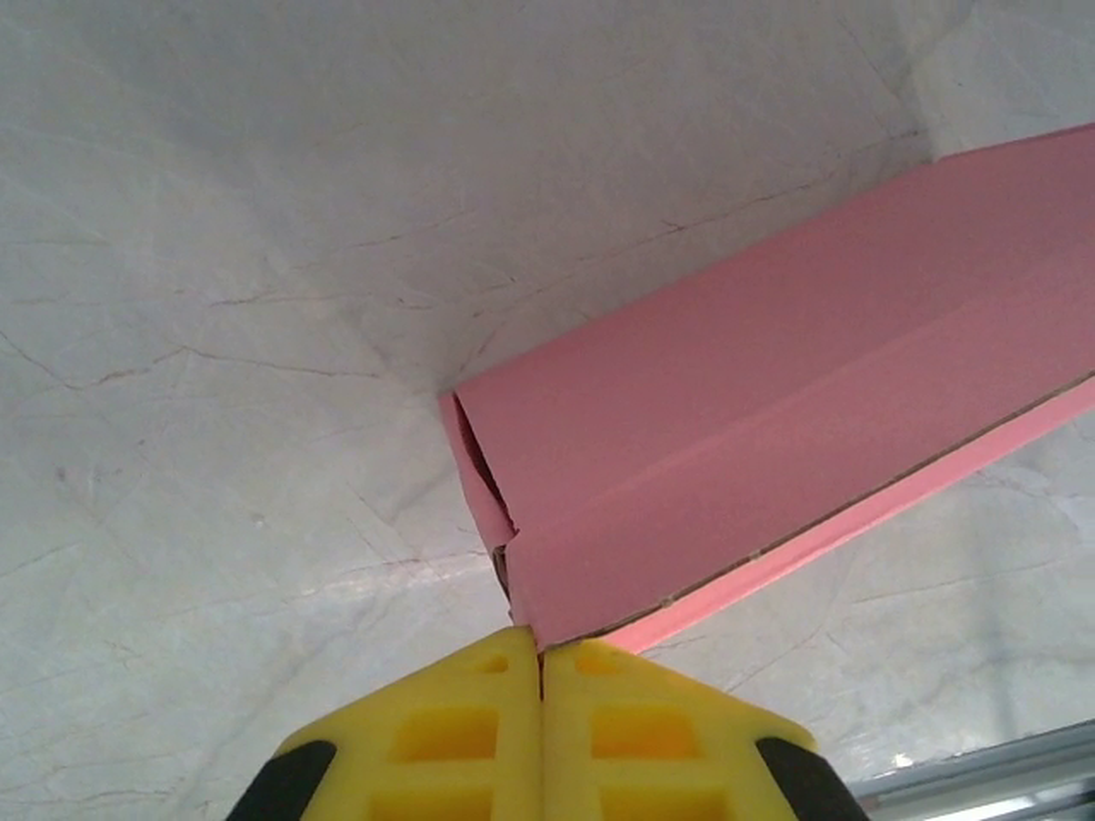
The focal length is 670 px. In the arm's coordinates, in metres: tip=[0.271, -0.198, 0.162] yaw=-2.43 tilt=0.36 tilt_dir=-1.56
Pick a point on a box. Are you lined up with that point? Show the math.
Box: pixel (770, 377)
Spot straight below the gripper: (516, 608)
Offset right in the picture ≈ 0.064 m
Offset up in the picture ≈ 0.033 m
Picture right, in the arm's axes = (cos(yaw), sin(yaw)) = (cos(-2.43), sin(-2.43)) = (-0.757, -0.653)
Picture up, in the arm's axes = (-sin(yaw), cos(yaw)) = (0.653, -0.757)
Move = offset right × picture right + offset up × picture up = 0.064 × (-0.757, -0.653) + 0.033 × (0.653, -0.757) = (-0.027, -0.067) m
Goal = tip + move = (0.271, -0.198) + (-0.027, -0.067) = (0.244, -0.265) m
Distance to move = √((-0.027)² + (-0.067)²) = 0.072 m
Lined up (within 0.02 m)? 0.072 ≥ 0.02, so no
